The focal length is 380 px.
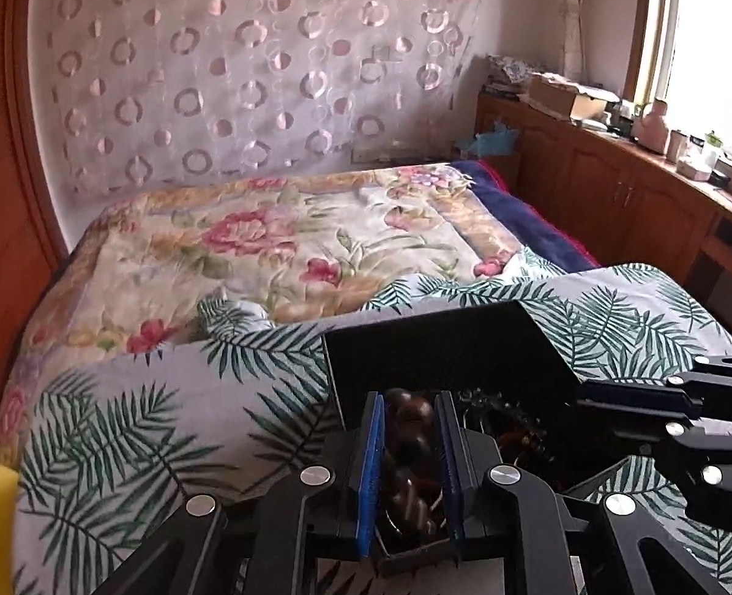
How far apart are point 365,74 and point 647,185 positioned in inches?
56.39

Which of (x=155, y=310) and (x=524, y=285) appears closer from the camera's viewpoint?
(x=524, y=285)

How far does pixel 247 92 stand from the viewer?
1.599 metres

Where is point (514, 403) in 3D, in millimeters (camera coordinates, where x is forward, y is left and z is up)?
(218, -93, -67)

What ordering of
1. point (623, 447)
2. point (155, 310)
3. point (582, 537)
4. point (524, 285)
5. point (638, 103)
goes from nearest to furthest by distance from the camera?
point (582, 537) → point (623, 447) → point (524, 285) → point (155, 310) → point (638, 103)

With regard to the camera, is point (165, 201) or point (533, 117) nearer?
point (165, 201)

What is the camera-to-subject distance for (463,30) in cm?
162.5

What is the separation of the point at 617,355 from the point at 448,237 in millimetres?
728

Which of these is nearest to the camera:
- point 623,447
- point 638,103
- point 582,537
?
point 582,537

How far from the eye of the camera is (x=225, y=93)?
1.564 m

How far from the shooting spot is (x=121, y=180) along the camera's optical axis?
1.618 metres

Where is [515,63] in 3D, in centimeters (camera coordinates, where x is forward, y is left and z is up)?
(168.5, -78.6, 132.3)

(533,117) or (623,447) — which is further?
(533,117)

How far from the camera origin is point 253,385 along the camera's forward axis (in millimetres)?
247

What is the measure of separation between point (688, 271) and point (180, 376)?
1.453m

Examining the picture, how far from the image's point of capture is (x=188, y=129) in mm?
1606

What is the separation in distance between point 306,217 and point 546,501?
1051 millimetres

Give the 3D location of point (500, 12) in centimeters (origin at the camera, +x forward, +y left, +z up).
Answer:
(159.4, -70.4, 164.7)

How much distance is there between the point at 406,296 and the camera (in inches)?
27.71

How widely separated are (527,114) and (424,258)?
4.155ft

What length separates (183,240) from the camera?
0.952 meters

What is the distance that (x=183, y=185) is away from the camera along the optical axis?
1.766 metres

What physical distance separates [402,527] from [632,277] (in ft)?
1.264
